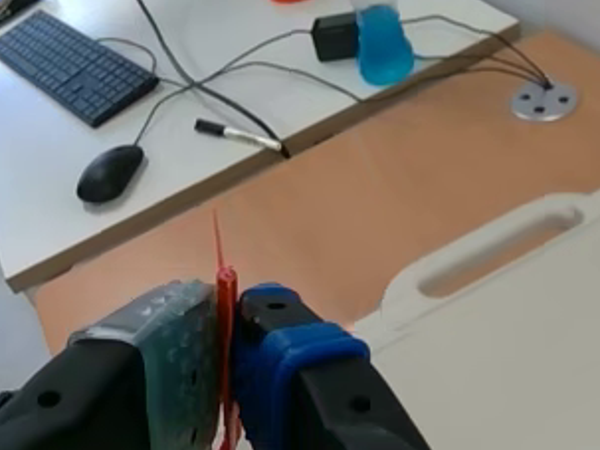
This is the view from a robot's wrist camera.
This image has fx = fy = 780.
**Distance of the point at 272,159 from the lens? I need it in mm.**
926

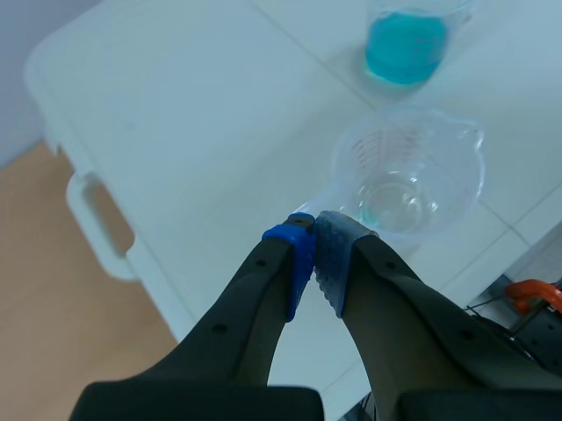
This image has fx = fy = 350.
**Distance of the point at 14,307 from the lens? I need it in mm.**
557

